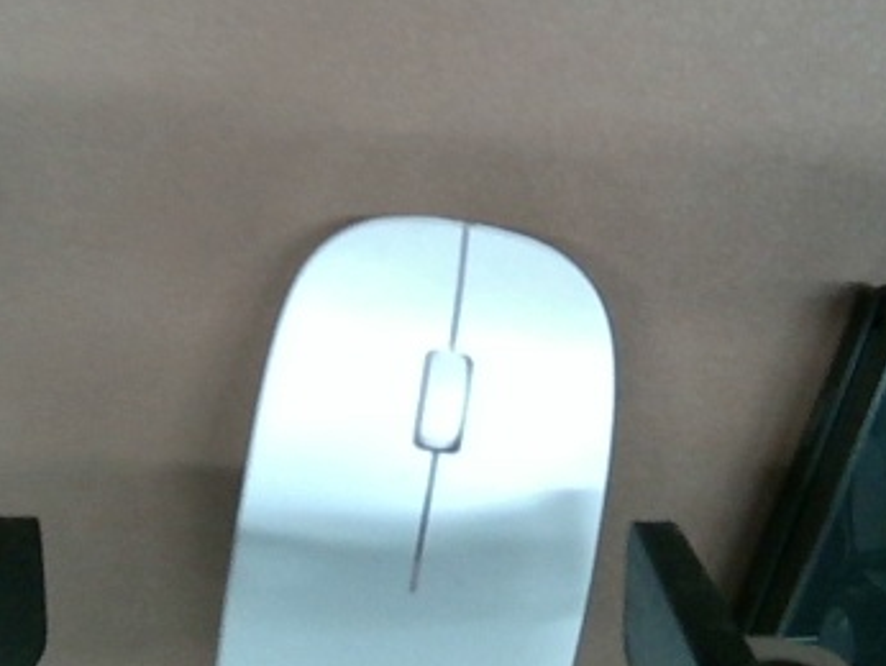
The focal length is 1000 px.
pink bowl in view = no
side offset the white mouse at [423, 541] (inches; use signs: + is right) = 0.6
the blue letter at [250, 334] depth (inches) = no blue letter visible
